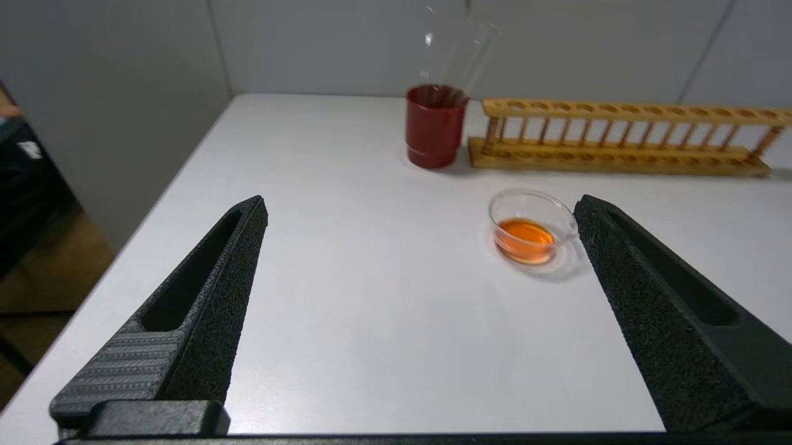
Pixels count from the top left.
- Tell me the width of the yellow liquid in the real world. I need it in centimeters. Leave out the unit.
= 5.7
- Which one is closer to the lens, the yellow liquid or the dark red opaque cup, in this image?
= yellow liquid
- How long is the dark red opaque cup? I need it in centimeters. Leave out the unit.
= 11.1
- In this image, is the dark red opaque cup narrower than 10cm? Reply YES or NO.
= YES
